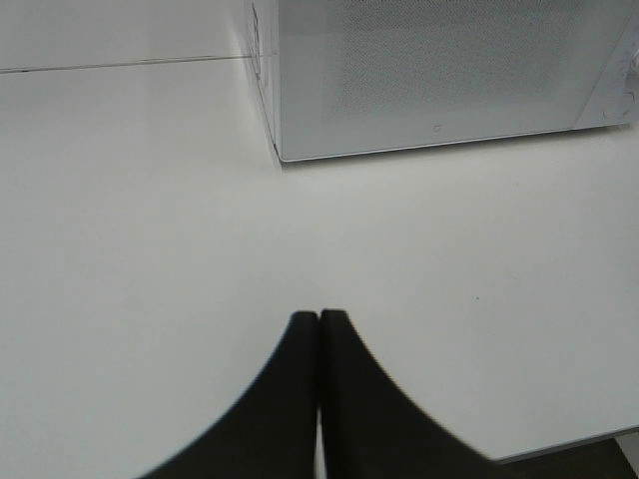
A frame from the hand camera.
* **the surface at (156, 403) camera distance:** 14 in
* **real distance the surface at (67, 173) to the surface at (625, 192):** 22 in
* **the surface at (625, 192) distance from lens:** 20 in
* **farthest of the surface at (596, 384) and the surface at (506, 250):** the surface at (506, 250)
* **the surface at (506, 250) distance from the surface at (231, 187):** 10 in
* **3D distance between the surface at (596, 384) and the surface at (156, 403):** 13 in
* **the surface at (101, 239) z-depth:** 17 in
